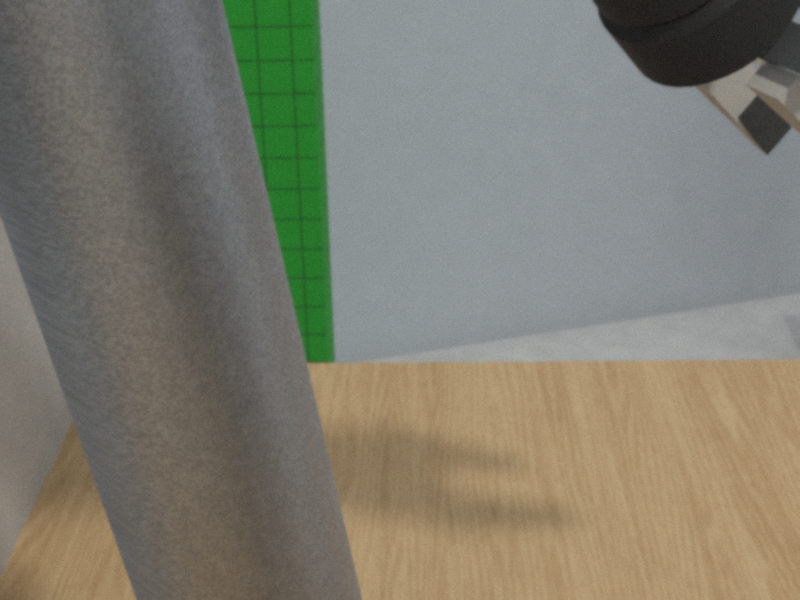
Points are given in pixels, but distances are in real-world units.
Straight-line distance, the spot at pixel (339, 553) to the spot at pixel (710, 484): 0.601 m.
The estimated depth of the spot at pixel (667, 10) from the camera is 0.498 m.
Of the spot at pixel (339, 553) and the spot at pixel (710, 484), the one sitting further away is the spot at pixel (710, 484).
Of the spot at pixel (329, 420) and the spot at pixel (50, 38), the one farther from the camera is the spot at pixel (329, 420).
Straight-line distance, the spot at pixel (329, 420) to the spot at pixel (50, 38): 0.788 m.
Seen from the camera, the spot at pixel (592, 18) lies at a depth of 2.868 m.
